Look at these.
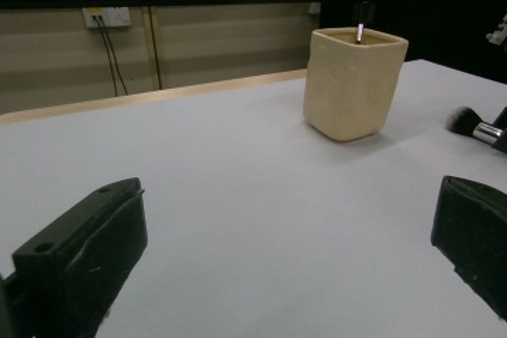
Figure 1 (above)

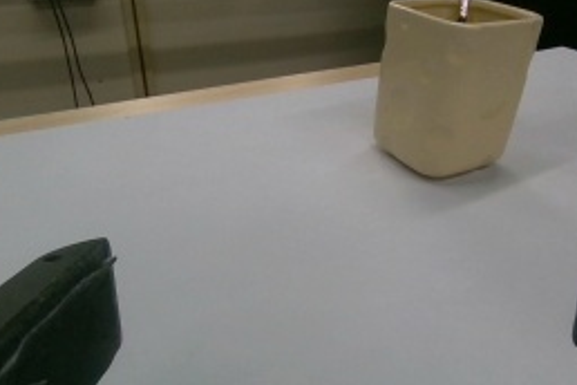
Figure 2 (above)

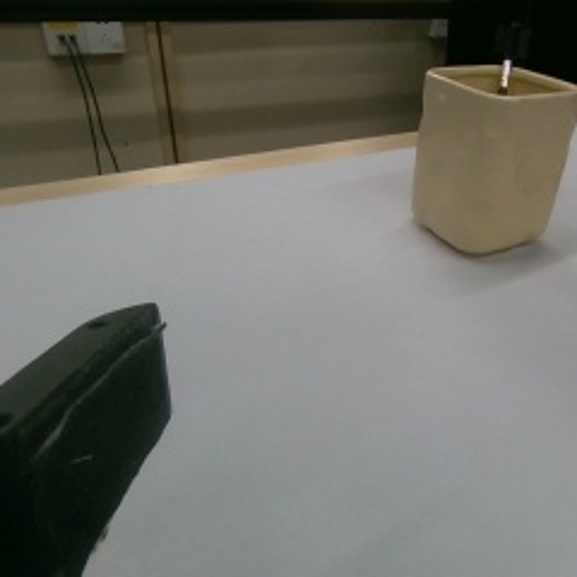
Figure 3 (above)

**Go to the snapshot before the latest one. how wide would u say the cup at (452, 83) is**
It measures about 9.7 centimeters.

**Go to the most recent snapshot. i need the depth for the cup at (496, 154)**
Looks like 31.2 centimeters.

